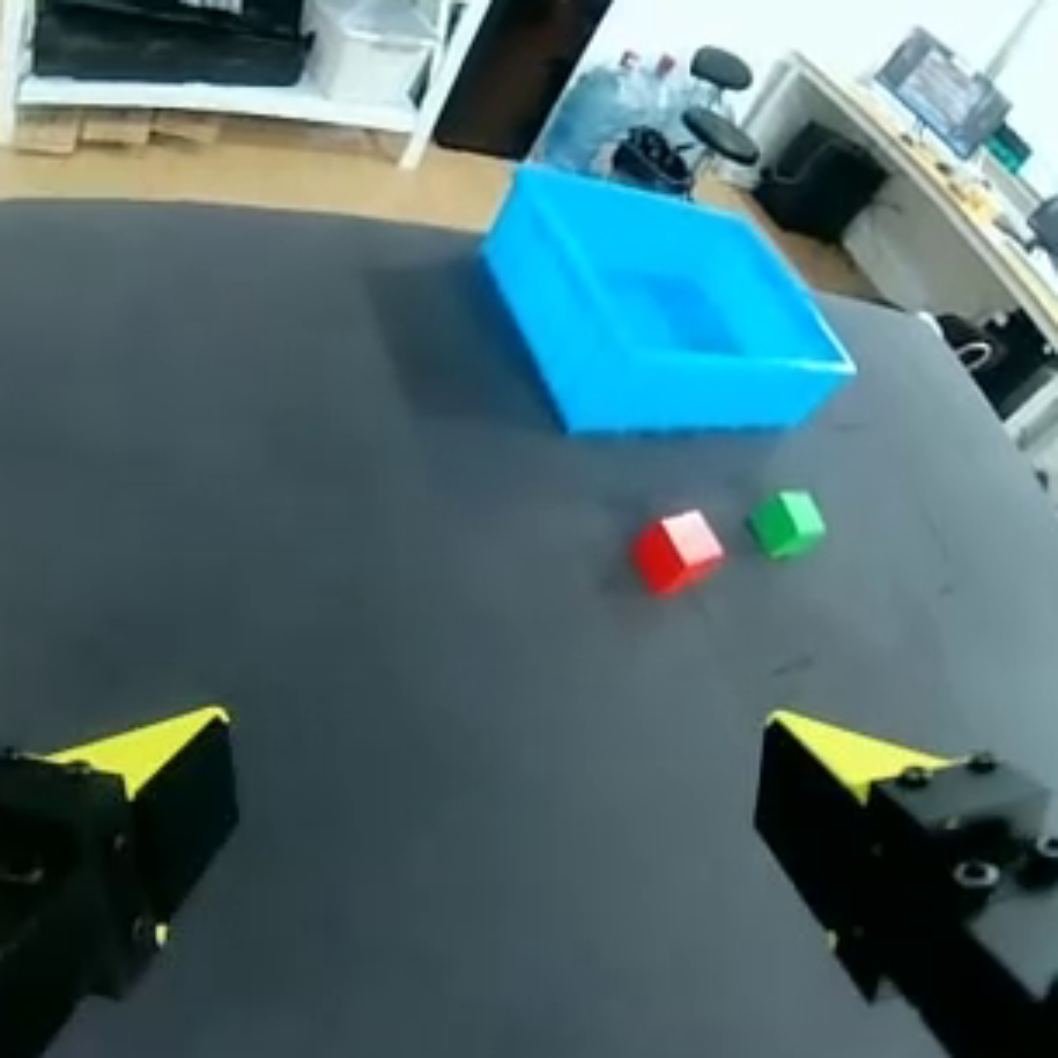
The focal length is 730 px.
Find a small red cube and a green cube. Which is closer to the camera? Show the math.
Small red cube: pixel (674, 553), depth ≈ 35.4 cm
Green cube: pixel (789, 525), depth ≈ 40.7 cm
Comparison: 35.4 < 40.7
Answer: small red cube
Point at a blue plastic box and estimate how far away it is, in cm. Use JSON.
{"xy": [657, 310], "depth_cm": 52.6}
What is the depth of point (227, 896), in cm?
20.3
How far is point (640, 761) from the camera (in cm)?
30.0
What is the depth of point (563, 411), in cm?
41.0
